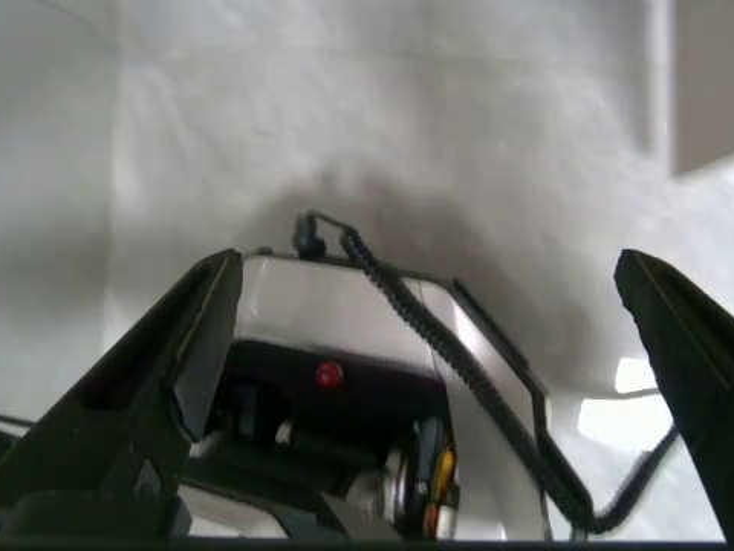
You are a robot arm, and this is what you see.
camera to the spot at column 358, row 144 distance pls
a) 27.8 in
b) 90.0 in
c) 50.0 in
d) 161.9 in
a) 27.8 in
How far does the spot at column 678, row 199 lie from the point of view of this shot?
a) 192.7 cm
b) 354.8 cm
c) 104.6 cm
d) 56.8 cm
d) 56.8 cm
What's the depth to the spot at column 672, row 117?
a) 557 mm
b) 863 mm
a) 557 mm
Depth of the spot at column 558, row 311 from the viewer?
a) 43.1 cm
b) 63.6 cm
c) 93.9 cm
b) 63.6 cm
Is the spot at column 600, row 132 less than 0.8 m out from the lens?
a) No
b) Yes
b) Yes
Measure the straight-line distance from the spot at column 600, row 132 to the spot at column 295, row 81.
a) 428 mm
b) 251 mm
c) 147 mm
a) 428 mm
